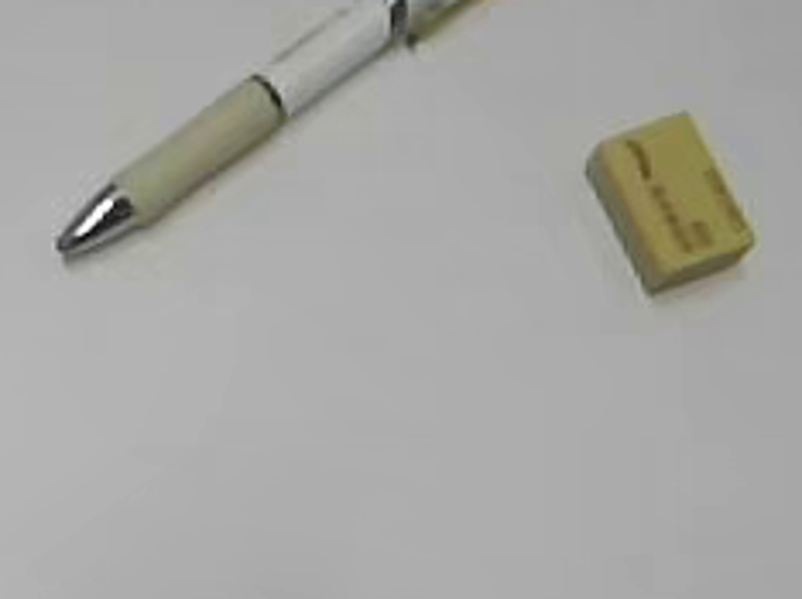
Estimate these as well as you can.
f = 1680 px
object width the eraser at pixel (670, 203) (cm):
2.3
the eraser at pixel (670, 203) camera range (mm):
341
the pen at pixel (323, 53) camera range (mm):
348
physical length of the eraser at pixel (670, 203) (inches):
1.3
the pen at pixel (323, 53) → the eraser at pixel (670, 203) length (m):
0.077
